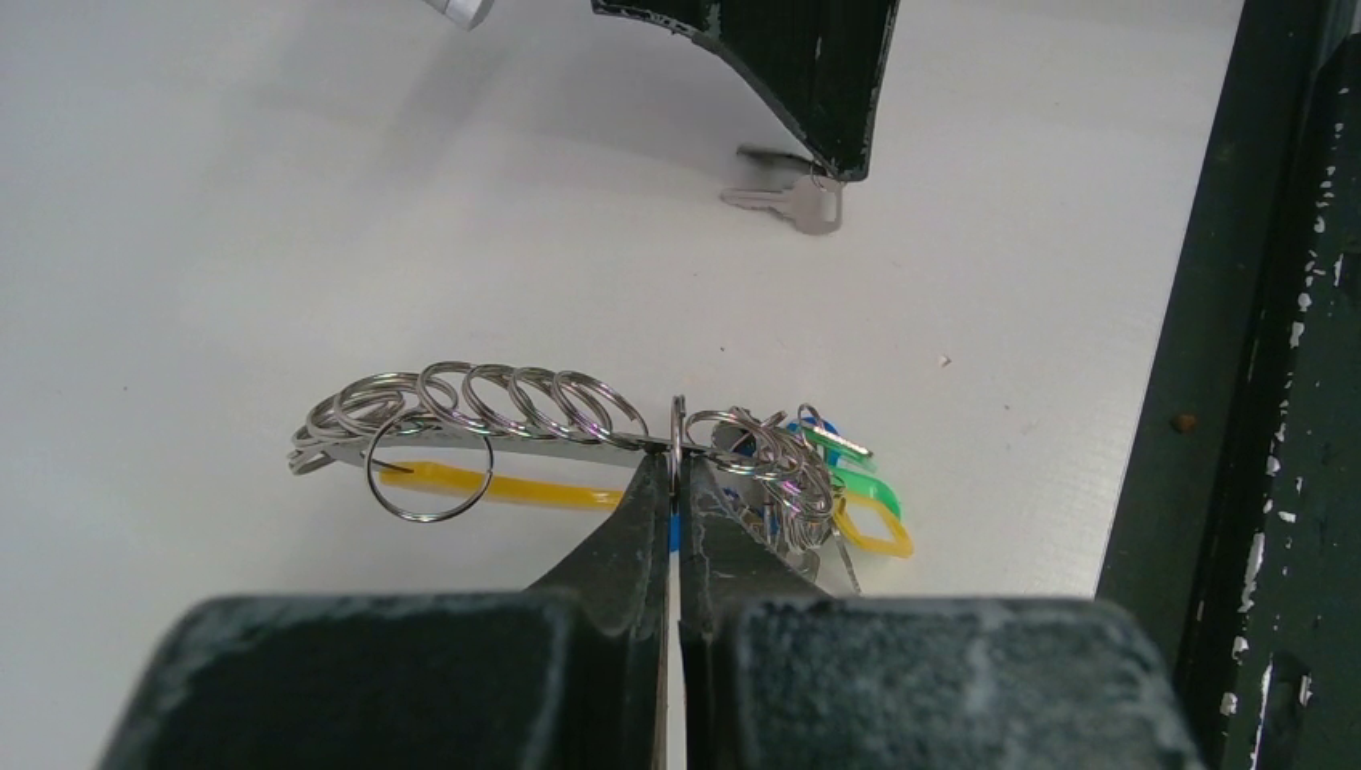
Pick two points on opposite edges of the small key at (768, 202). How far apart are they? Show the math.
Real size: about 5.1 cm
Opposite edges: (724, 200), (841, 206)
Size in the image = sqrt((841 - 724)^2 + (206 - 200)^2) = 117 px
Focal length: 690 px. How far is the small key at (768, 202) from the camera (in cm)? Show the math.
Depth = focal length * real size / size in the image = 690 * 5.1 / 117 = 30.1 cm
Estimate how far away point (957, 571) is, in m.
0.24
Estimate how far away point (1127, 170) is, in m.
0.28
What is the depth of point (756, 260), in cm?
29.3
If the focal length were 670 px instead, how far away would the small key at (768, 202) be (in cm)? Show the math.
Depth = focal length * real size / size in the image = 670 * 5.1 / 117 = 29.2 cm
